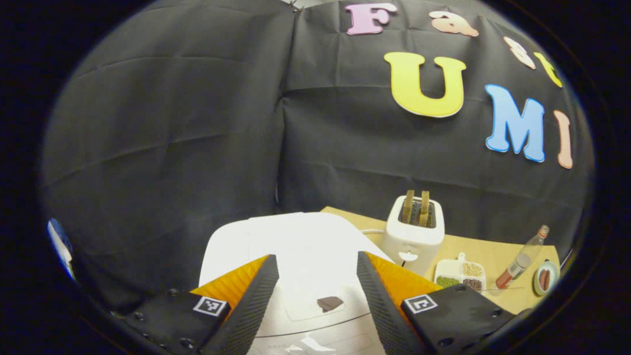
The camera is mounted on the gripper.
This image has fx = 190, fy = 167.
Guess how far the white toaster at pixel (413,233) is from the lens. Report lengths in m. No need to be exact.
I'd say 0.34 m.
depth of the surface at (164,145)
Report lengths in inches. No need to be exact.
I'd say 20 in.
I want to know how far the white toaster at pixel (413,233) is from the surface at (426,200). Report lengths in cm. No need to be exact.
It comes to 11 cm.
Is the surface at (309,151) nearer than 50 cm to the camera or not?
no
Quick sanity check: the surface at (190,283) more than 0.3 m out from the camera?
yes
